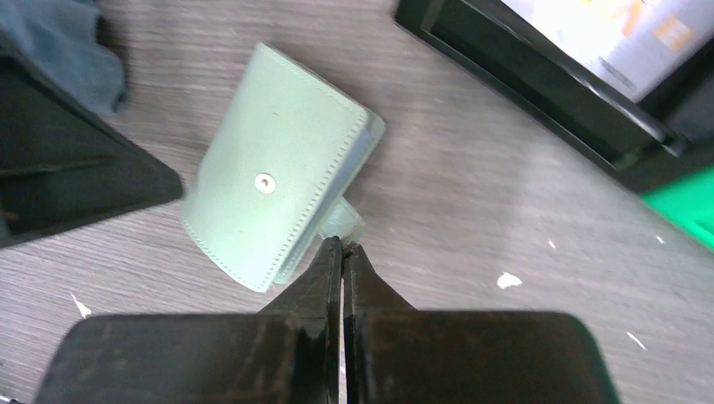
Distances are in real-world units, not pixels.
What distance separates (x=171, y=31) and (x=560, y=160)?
21.4cm

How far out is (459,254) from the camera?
0.631 ft

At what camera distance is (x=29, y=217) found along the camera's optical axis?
12.5 centimetres

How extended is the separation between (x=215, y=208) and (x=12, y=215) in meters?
0.07

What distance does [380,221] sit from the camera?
0.20 m

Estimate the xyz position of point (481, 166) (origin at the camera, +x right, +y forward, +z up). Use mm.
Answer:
(60, 183, 17)

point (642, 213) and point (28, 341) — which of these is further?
point (28, 341)

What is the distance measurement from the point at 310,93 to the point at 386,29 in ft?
0.18

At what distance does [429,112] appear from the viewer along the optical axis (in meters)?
0.18

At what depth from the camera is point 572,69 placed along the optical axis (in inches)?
5.06

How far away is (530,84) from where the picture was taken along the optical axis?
140mm

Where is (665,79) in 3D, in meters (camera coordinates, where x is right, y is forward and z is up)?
(0.127, 0.155, 0.050)

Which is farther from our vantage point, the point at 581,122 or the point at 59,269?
the point at 59,269

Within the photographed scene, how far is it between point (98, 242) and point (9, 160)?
137mm

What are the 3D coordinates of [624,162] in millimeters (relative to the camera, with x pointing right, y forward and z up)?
(97, 137, 15)

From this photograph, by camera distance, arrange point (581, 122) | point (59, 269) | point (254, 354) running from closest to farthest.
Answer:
point (254, 354)
point (581, 122)
point (59, 269)

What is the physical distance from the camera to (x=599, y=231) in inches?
6.92

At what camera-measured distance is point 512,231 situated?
0.606 ft

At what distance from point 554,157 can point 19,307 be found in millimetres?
372

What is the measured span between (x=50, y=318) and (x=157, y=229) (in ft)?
0.41

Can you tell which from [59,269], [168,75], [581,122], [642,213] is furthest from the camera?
[59,269]

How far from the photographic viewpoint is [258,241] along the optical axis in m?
0.17

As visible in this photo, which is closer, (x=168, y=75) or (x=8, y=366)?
(x=168, y=75)
